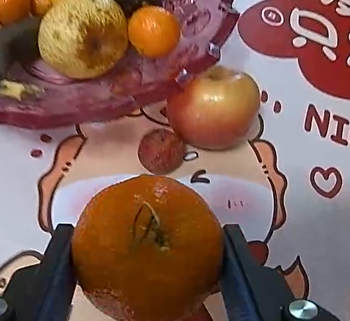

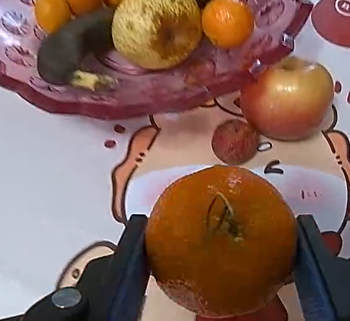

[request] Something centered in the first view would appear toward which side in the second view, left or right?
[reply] Right.
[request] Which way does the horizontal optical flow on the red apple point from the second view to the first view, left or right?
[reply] Left.
